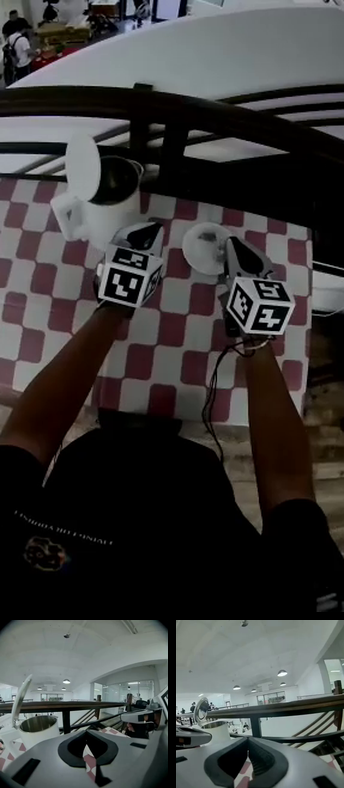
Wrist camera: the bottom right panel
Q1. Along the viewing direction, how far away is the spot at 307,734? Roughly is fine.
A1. The spot at 307,734 sits about 157 cm away.

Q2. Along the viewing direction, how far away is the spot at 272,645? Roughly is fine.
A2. The spot at 272,645 sits about 262 cm away.

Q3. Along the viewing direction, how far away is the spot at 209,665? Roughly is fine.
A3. The spot at 209,665 sits about 285 cm away.

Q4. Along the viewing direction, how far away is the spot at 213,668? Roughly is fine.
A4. The spot at 213,668 sits about 322 cm away.

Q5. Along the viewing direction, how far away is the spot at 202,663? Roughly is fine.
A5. The spot at 202,663 sits about 250 cm away.

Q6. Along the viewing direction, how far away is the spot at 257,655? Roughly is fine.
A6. The spot at 257,655 sits about 313 cm away.

